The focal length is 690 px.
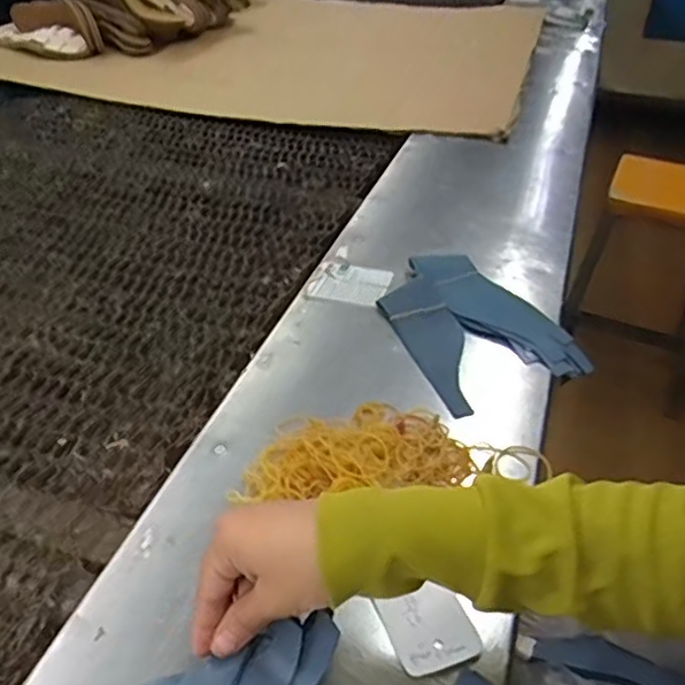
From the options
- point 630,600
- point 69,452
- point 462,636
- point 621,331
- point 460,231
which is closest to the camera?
point 630,600

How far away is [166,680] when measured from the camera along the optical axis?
0.384 meters

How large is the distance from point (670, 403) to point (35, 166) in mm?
1696

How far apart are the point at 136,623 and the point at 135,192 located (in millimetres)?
675

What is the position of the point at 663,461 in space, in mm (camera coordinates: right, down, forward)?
(807, 299, 1738)

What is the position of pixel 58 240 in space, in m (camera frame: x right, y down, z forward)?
(-0.355, -0.127, 0.857)

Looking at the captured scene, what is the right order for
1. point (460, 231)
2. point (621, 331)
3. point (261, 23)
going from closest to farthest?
point (460, 231)
point (261, 23)
point (621, 331)

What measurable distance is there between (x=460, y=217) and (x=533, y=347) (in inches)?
10.31

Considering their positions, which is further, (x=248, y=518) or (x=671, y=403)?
(x=671, y=403)

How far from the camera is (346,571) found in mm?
340

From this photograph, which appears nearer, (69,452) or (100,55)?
(69,452)

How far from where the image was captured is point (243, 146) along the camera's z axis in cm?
108.4

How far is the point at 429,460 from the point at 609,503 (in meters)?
0.190

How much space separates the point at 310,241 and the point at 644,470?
50.11 inches

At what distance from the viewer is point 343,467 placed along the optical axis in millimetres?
508

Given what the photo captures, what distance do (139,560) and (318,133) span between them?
2.702ft

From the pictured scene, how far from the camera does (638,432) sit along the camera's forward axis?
5.718 ft

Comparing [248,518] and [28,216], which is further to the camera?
[28,216]

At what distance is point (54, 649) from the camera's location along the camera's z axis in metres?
0.416

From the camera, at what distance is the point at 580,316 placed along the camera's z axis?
1878 mm

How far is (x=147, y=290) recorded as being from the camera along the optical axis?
781 mm

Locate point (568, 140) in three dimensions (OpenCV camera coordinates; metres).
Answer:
(0.343, -0.306, 1.042)

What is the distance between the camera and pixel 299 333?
661mm
